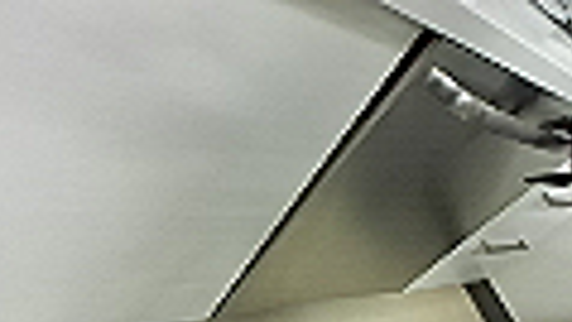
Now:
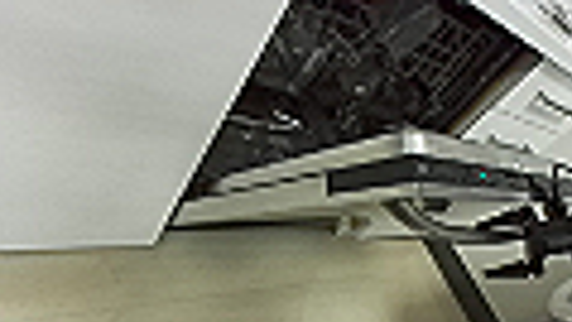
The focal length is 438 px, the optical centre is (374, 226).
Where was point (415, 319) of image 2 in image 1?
out of view
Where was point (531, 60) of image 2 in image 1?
hidden
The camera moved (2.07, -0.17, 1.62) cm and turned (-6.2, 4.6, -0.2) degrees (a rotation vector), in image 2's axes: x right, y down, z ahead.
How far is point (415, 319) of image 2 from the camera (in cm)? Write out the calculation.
In image 1: out of view, so can't triangulate
Depth ≈ 154.7 cm
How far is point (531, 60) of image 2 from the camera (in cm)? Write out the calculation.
In image 1: hidden, so can't triangulate
Depth ≈ 100.4 cm
